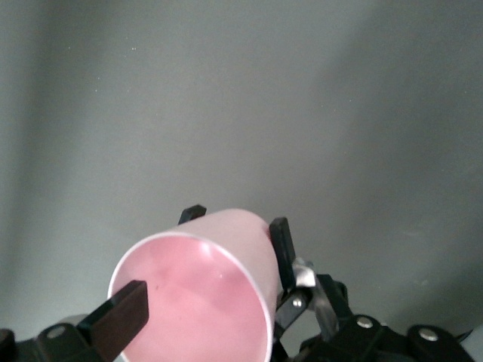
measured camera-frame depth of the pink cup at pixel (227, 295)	0.200 m
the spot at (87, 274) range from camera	0.729 m
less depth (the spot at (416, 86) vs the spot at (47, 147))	The spot at (416, 86)
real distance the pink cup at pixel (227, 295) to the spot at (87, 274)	0.671 m
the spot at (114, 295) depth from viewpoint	0.129 m
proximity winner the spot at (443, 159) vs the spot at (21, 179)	The spot at (443, 159)
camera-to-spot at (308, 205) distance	0.561 m
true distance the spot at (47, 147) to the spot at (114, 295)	0.551 m
